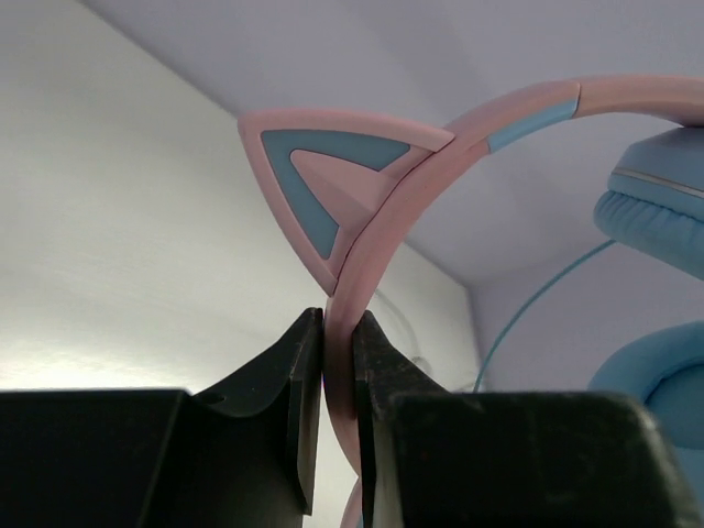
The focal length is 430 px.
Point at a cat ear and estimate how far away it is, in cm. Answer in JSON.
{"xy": [326, 165], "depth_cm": 10.5}
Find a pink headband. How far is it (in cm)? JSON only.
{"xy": [375, 206], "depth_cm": 11.0}
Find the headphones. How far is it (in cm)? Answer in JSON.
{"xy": [348, 178], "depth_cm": 10.7}
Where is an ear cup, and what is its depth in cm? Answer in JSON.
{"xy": [651, 209], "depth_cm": 11.9}
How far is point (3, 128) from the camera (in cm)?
35.4
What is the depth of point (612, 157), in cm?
68.3
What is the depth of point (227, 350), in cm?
45.1
